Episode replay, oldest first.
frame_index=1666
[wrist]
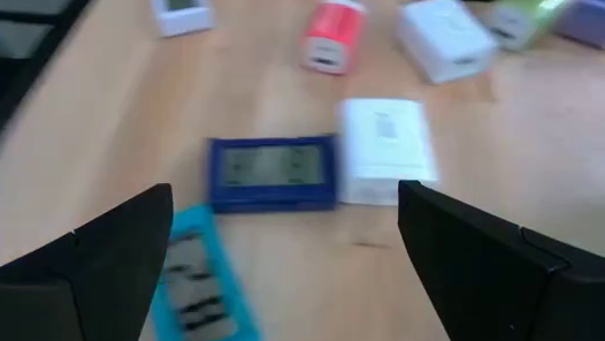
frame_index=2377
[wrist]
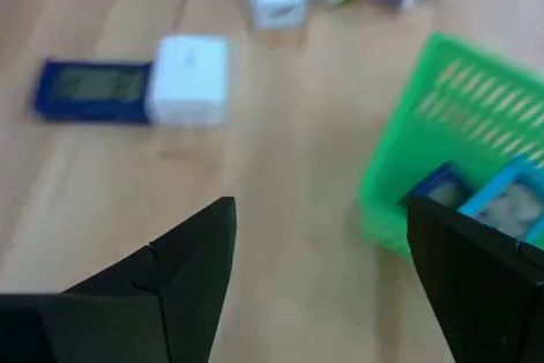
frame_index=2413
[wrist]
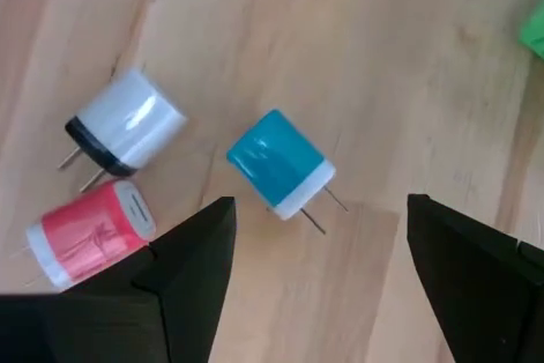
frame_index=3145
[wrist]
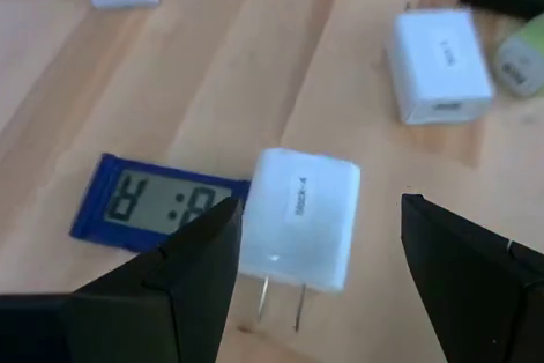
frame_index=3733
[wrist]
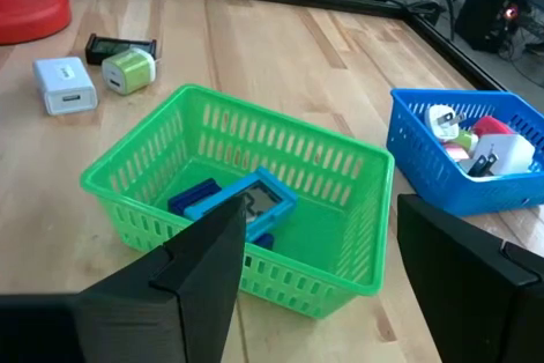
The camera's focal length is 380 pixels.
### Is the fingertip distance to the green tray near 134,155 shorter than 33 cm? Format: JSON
{"answer": true}

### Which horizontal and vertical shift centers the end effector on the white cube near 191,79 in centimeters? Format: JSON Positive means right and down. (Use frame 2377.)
{"right_cm": -6.6, "down_cm": -2.1}

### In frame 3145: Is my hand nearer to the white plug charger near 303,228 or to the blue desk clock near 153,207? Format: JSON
{"answer": "white plug charger"}

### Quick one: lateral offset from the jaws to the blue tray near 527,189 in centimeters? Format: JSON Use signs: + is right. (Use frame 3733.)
{"right_cm": 17.2}

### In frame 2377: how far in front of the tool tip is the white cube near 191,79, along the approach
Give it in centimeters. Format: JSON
{"answer_cm": 10.8}

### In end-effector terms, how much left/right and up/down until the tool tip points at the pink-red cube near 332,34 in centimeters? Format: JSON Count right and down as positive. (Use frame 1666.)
{"right_cm": 3.0, "down_cm": -3.6}

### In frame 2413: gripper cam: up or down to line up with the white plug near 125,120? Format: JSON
{"answer": "up"}

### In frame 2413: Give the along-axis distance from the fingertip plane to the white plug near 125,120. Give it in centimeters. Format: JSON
{"answer_cm": 4.2}

